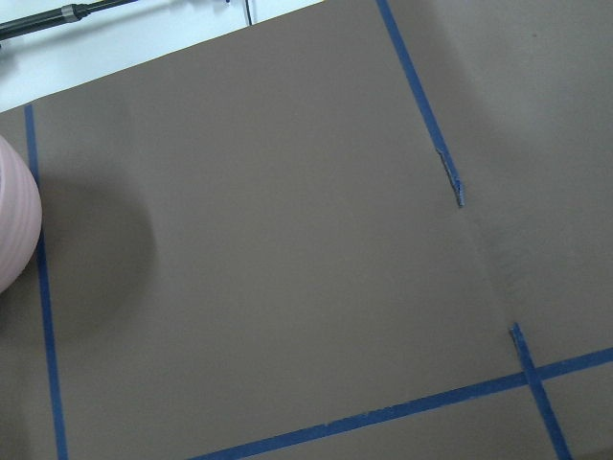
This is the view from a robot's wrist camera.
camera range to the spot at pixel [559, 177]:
38.2 centimetres
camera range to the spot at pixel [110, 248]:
43.5 centimetres
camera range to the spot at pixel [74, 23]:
62.2 centimetres
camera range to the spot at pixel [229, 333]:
39.5 centimetres
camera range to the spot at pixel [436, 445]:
34.6 centimetres
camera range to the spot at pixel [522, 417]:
34.1 centimetres
